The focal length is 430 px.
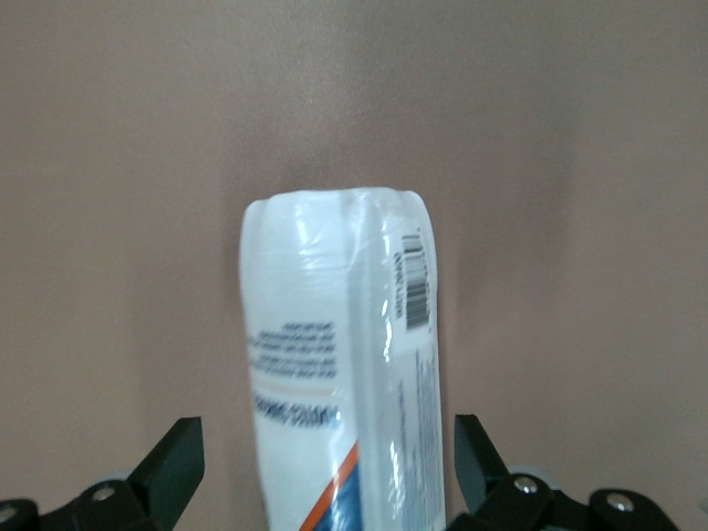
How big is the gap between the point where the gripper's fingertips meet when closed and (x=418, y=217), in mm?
88

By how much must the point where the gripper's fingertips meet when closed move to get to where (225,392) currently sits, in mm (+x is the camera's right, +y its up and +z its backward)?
(-55, -3, -51)

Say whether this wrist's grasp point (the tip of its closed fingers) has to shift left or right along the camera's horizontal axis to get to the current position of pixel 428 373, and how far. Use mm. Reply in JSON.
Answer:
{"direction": "right", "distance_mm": 39}

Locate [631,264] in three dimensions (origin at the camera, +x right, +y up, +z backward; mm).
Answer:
(129, 1, -199)

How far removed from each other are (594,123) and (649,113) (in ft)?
0.08

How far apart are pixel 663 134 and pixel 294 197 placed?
177mm

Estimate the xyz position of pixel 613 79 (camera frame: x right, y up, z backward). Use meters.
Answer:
(0.119, 0.087, -0.196)

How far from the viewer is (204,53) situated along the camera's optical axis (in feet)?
0.67

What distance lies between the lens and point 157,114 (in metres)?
0.21

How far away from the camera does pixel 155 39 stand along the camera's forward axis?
20.3 cm

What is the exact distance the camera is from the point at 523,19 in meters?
0.20

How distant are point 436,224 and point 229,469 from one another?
0.534 ft

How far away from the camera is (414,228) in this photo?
151mm

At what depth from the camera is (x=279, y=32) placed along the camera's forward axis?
0.20 meters

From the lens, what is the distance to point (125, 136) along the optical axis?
20.5 centimetres

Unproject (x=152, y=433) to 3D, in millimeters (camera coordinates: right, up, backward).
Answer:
(-105, -86, -219)

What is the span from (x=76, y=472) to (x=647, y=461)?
291 millimetres

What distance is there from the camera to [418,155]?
0.20 meters

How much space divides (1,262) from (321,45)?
19.2 cm

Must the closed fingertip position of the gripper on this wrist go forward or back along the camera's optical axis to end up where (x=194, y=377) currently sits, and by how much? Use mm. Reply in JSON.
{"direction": "forward", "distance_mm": 51}

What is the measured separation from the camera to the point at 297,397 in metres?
0.14

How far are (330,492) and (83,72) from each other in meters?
0.22
